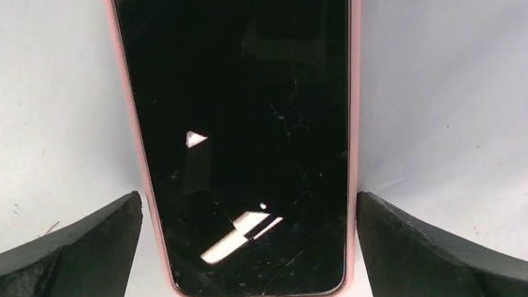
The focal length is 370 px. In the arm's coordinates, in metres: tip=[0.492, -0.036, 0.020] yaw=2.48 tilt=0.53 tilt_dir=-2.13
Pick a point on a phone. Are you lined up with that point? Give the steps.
Phone: pixel (239, 72)
Spot straight below the gripper: (246, 202)
Gap right in the picture ~ -0.002 m
Gap up in the picture ~ 0.053 m
Picture right, in the arm's axes = (cos(yaw), sin(yaw)) = (cos(2.48), sin(2.48)) = (-0.789, 0.614)
Picture up, in the arm's axes = (-sin(yaw), cos(yaw)) = (-0.614, -0.789)
Move = gap right * picture right + gap up * picture up = -0.002 * (-0.789, 0.614) + 0.053 * (-0.614, -0.789) = (-0.031, -0.043) m
Target = tip + move = (0.492, -0.036) + (-0.031, -0.043) = (0.461, -0.079) m
Length of the move = sqrt((-0.031)**2 + (-0.043)**2) = 0.053 m
Lined up (within 0.02 m)? 0.053 >= 0.02, so no
